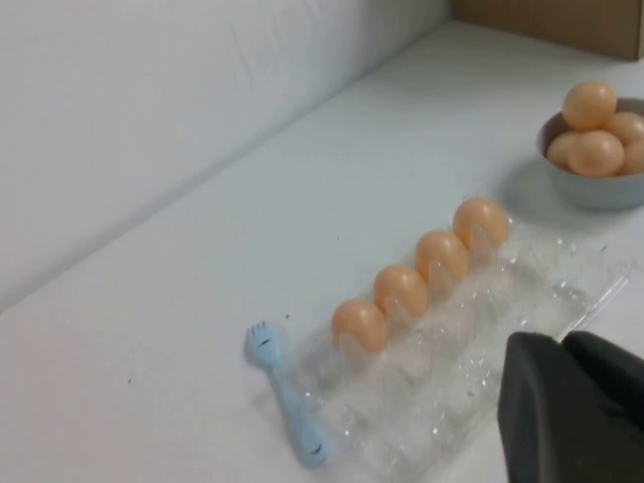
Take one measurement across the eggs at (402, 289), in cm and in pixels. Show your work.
True size ≈ 4.6 cm
Opposite edges: (373, 287), (428, 292)
Apparent size = √((428 - 373)² + (292 - 287)²) = 55 px
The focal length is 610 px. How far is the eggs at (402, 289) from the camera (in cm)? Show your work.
Distance from the camera = focal length · true size / apparent size = 610 · 4.6 / 55 = 51.0 cm
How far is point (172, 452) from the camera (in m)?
0.507
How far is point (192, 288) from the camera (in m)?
0.656
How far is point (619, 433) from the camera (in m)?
0.076
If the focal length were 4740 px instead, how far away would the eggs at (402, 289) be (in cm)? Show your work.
Distance from the camera = focal length · true size / apparent size = 4740 · 4.6 / 55 = 396.4 cm
